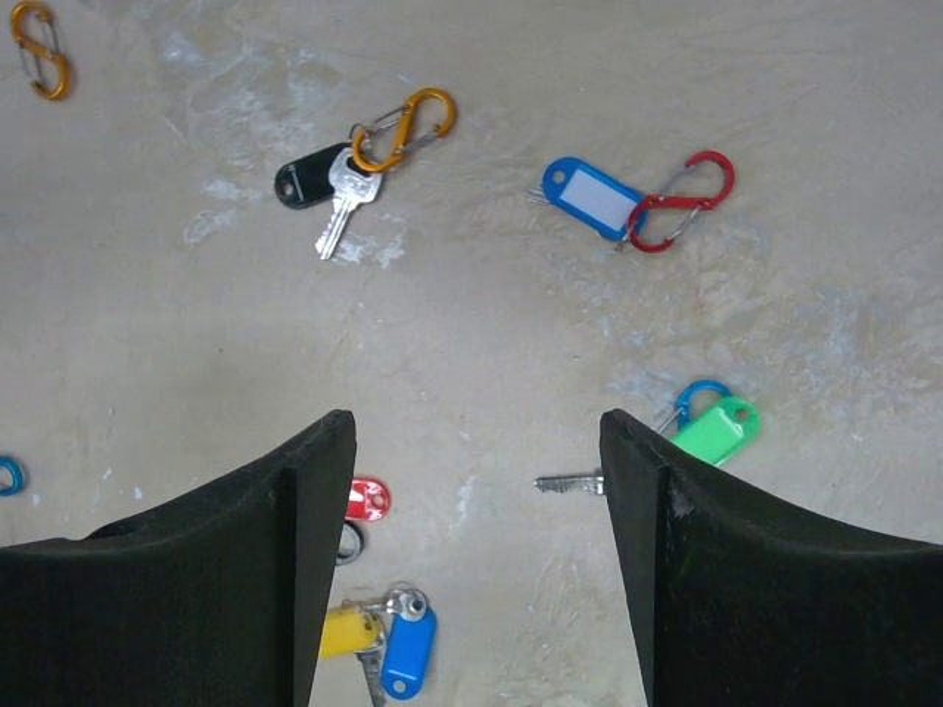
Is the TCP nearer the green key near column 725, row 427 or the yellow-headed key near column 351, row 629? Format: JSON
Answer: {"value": "green key"}
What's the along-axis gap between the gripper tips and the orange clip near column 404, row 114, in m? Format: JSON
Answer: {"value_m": 0.171}
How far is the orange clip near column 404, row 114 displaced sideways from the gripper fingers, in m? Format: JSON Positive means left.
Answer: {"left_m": 0.034}
